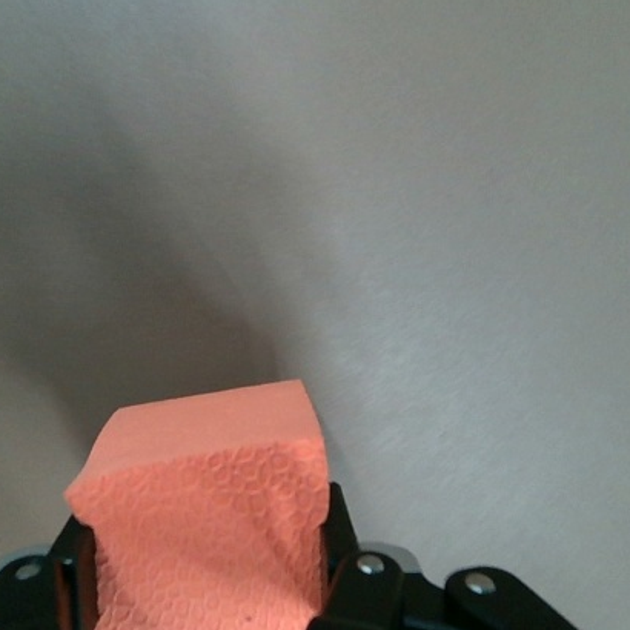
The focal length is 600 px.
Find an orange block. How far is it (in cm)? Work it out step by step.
Pixel: (200, 492)
Edges: (97, 547), (326, 513)
Apparent span = sqrt((326 - 97)^2 + (547 - 513)^2) = 232 px
Real span ≈ 5.3 cm
Depth = focal length * real span / apparent span = 600 * 5.3 / 232 = 13.7 cm
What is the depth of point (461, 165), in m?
0.204
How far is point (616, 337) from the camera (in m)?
0.208
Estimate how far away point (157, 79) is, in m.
0.204
